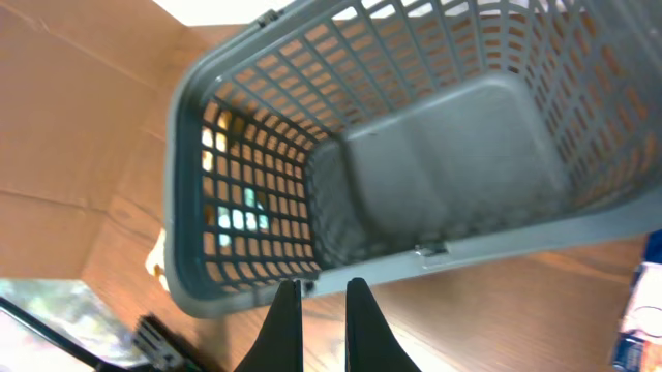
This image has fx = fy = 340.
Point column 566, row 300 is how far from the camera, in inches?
15 in.
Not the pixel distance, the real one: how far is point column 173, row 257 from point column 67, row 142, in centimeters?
73 cm.
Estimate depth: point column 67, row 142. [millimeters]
838 mm.
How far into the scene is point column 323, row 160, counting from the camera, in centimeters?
58 cm.
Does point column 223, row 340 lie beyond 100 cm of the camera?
No.
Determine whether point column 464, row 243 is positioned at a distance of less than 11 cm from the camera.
No.
